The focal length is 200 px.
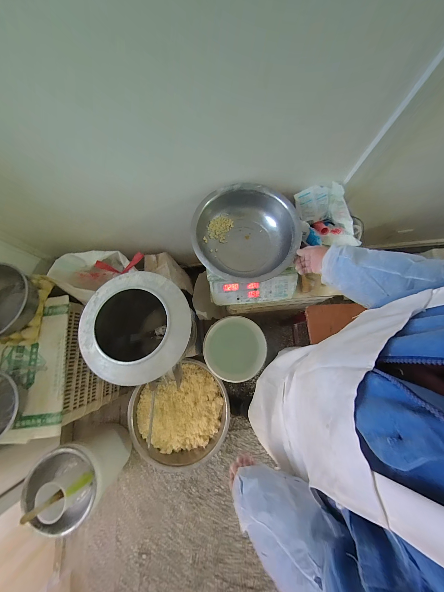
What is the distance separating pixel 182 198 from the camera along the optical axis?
0.784 m

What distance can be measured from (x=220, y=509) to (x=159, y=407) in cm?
66.1

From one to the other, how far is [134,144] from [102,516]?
71.12 inches

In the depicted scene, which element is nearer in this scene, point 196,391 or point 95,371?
point 95,371

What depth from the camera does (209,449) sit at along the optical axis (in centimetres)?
105.9

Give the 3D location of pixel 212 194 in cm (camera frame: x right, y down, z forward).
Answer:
(-3.1, -33.2, 63.9)

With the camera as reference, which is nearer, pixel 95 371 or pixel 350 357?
pixel 350 357

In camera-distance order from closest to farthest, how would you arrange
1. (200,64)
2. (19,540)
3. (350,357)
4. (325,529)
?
(350,357), (325,529), (200,64), (19,540)

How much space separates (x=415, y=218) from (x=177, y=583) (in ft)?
7.359

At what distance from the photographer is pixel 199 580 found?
3.361 feet

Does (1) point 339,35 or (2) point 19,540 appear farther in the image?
(2) point 19,540

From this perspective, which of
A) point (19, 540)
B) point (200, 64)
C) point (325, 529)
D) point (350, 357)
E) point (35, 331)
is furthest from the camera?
point (19, 540)

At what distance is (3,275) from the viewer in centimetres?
73.7

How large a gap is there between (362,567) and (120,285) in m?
0.698

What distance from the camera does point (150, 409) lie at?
1.079m

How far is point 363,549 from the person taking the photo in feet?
0.499

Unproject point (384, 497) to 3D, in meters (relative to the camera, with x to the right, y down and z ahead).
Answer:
(0.117, 0.145, 0.141)

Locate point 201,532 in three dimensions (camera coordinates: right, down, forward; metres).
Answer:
(-0.110, 1.300, 1.078)

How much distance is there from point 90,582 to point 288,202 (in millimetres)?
2072

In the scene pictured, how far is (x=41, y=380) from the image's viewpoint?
28.73 inches

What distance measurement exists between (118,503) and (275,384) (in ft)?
4.102

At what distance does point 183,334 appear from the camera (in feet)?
2.075

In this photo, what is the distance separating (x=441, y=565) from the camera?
11.1cm
